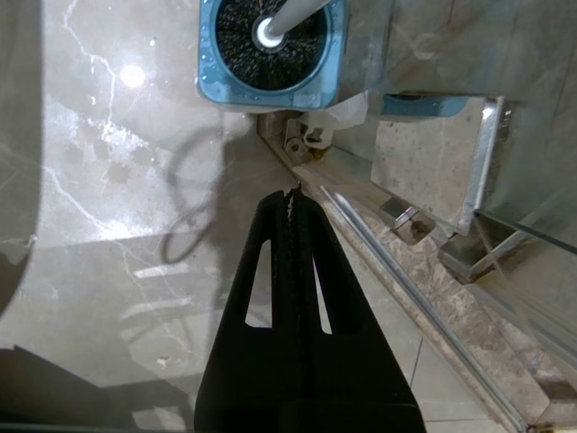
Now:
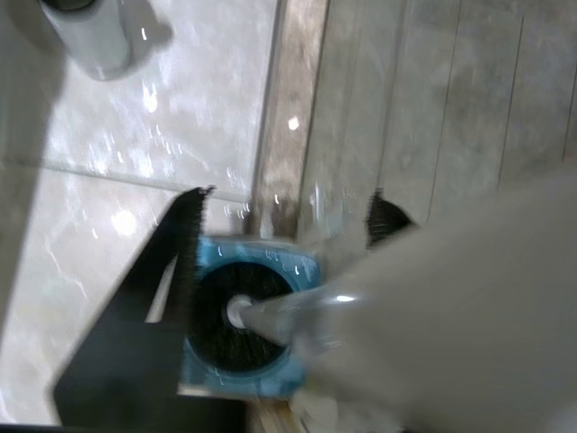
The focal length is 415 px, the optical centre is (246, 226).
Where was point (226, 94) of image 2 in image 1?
out of view
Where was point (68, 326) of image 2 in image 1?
[102, 104]
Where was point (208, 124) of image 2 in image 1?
out of view
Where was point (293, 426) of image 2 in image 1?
[325, 162]
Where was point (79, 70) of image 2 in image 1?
out of view
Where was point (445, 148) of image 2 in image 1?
out of view
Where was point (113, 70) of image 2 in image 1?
out of view
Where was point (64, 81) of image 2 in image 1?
out of view
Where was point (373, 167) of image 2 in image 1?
out of view
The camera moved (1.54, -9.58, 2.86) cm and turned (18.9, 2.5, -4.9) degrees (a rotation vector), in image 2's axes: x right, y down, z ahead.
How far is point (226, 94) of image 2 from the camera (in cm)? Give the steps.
Match in image 1: out of view, so can't triangulate
Estimated depth ≈ 48.8 cm
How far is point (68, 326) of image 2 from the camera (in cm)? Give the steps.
Match in image 1: (102, 104)
Lens distortion: small
Without the rotation = (102, 104) rotated by (-18.9, -2.5, 4.9) degrees = (93, 231)
Parallax in y = 231 - 326 = -95 px
Pixels from centre = 231 - 226 = 5 px
Depth = (focal length × move down - pixels from centre × move ahead) / parallax = (415 × (-9.58) - 5 × 2.86) / (-95) = (-3975.7 - 14.3) / (-95) = -3990 / (-95) = 42.0 cm
